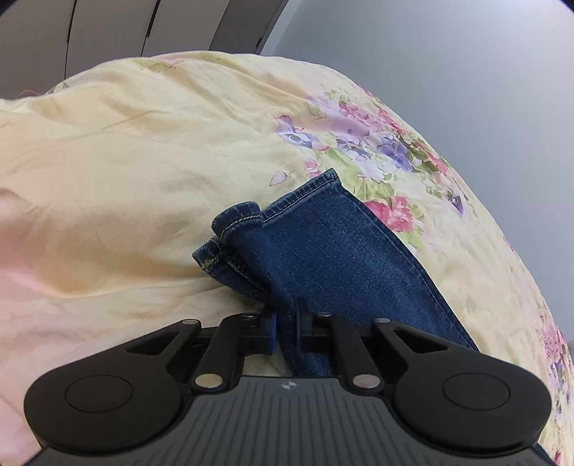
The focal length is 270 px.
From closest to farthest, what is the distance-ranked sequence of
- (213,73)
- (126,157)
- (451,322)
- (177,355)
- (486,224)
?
(177,355) < (126,157) < (451,322) < (213,73) < (486,224)

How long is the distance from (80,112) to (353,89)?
646 mm

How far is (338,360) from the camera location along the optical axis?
0.235 ft

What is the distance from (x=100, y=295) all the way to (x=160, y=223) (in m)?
0.060

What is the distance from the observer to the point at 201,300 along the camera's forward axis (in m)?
0.147

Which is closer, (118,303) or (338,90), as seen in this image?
(118,303)

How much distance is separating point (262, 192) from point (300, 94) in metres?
0.252

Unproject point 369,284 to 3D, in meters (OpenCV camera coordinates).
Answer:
(0.068, 0.038, 0.213)

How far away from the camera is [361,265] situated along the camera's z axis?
219 millimetres

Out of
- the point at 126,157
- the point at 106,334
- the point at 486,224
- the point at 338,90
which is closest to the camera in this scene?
the point at 106,334

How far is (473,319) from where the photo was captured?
0.294m

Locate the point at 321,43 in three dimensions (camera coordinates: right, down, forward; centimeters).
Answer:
(30.1, -174.3, 190.1)

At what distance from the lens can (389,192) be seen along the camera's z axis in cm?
35.1

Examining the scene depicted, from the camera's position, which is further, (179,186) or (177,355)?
(179,186)

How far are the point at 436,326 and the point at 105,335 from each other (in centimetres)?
27.7

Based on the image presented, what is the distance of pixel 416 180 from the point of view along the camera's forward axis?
44.8 centimetres

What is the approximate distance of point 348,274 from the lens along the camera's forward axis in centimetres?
20.9

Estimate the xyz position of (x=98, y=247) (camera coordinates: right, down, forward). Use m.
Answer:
(-0.107, 0.005, 0.123)

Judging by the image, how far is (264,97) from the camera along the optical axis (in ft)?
1.050

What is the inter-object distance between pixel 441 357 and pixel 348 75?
232.4 cm

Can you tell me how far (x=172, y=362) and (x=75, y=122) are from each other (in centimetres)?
19.9

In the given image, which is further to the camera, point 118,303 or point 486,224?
point 486,224

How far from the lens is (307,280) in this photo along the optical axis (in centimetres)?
19.0
